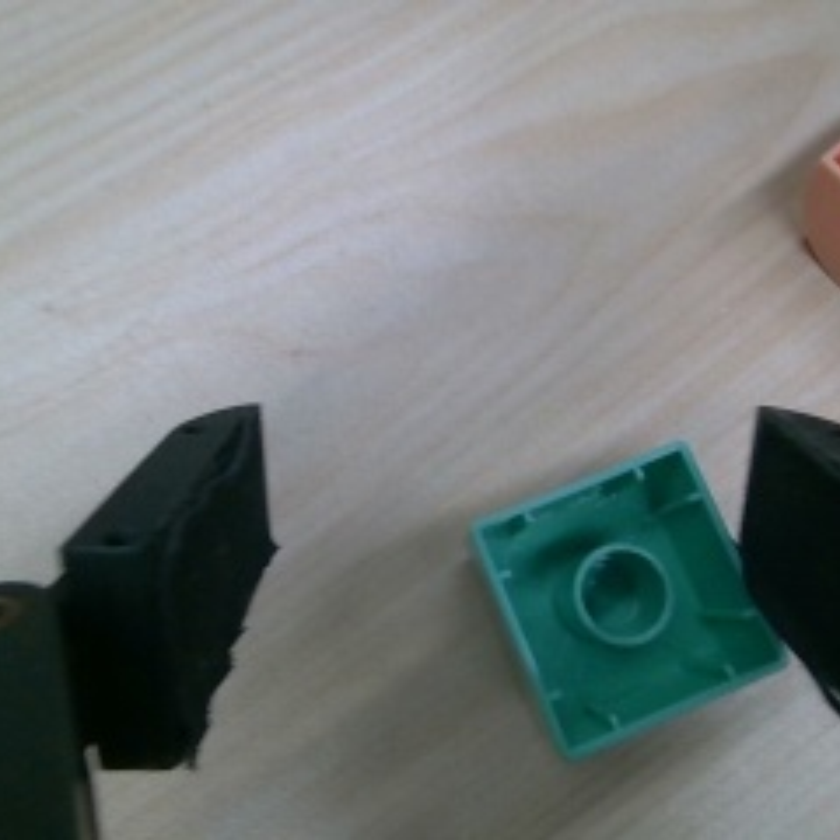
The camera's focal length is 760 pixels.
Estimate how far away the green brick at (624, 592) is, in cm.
10.7
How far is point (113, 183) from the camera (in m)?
0.137
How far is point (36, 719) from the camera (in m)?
0.053
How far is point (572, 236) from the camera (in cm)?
13.5
